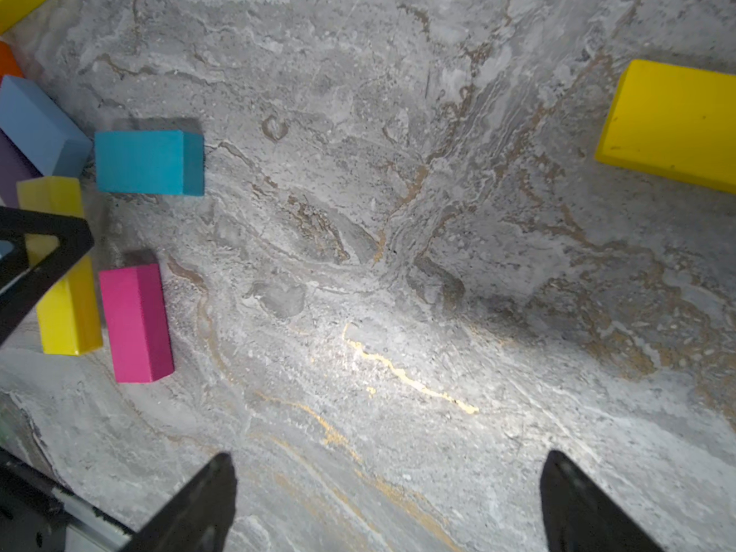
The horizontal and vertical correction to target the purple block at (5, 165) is 23cm left and 4cm up.
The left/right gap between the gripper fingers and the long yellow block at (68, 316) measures 18cm left.
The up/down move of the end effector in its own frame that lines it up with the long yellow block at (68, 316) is 3cm down.
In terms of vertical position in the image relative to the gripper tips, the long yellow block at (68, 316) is further up.
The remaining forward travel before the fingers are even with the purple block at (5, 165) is 16cm.
